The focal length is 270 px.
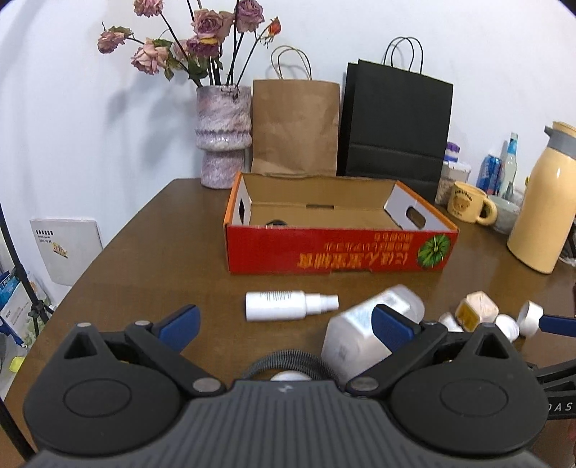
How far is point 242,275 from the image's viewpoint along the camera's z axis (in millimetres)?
337

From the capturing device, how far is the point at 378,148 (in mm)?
565

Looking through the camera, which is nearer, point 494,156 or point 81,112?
point 81,112

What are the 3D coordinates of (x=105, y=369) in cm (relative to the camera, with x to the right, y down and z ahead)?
(-5.0, 3.5, 5.5)

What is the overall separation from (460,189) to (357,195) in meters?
0.281

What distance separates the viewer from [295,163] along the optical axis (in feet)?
2.032

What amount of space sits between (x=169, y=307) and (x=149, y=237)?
7.08 inches

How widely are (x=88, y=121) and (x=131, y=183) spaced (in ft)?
0.852

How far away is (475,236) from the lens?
1.623 feet

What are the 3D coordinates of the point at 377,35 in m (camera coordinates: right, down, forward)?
(0.232, -0.527, 0.513)

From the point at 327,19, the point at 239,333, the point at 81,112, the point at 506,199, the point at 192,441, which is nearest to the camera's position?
the point at 192,441

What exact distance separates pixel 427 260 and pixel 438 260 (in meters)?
0.022

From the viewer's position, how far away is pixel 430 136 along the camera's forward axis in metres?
0.542

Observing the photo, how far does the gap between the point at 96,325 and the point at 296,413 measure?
287mm

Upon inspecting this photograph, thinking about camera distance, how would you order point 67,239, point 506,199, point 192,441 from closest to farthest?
1. point 192,441
2. point 506,199
3. point 67,239

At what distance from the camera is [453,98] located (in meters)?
0.586

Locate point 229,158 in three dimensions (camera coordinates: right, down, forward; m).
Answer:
(-0.129, -0.184, 0.581)

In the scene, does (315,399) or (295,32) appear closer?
(315,399)

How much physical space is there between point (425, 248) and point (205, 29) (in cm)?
51.3

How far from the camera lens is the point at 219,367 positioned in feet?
0.714

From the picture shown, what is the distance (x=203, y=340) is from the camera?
0.800ft

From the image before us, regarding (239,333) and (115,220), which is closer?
(239,333)

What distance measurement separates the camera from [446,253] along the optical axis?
0.354 m
